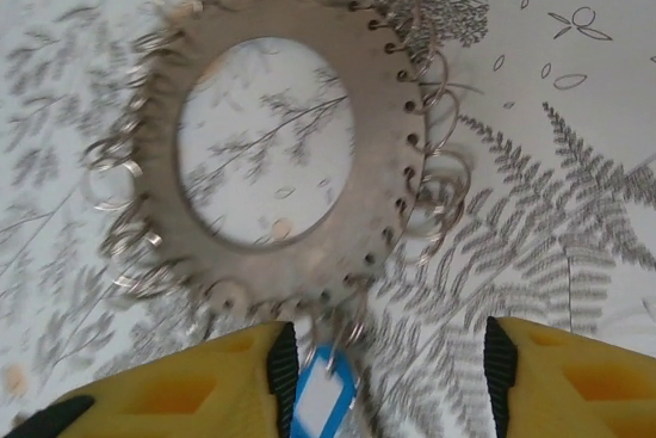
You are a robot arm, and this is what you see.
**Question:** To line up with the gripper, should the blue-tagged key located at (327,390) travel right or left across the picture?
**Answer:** right

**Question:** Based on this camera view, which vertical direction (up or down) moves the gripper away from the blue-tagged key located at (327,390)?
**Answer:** up

